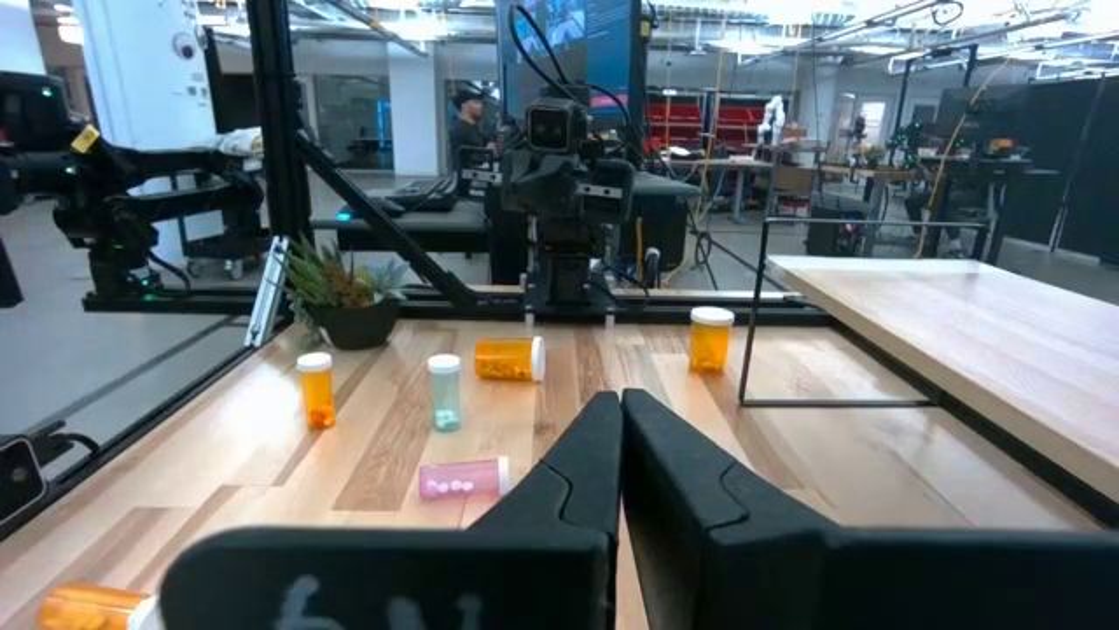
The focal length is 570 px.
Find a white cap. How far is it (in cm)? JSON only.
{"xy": [717, 321], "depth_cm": 64.7}
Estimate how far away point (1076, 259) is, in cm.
404.9
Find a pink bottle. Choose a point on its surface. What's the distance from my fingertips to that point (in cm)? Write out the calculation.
Where the fingertips would meet: at (622, 414), depth ≈ 10.9 cm
Pink bottle: at (467, 478), depth ≈ 42.7 cm
Forward = object depth - fingertip depth = 42.7 - 10.9 = 31.8 cm
Right of the fingertips ≈ -8.6 cm
Down from the fingertips ≈ 10.3 cm
Distance = √(forward² + right² + down²) = √(31.8² + (-8.6)² + 10.3²) = 34.5 cm
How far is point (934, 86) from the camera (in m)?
4.051
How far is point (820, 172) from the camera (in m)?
3.994
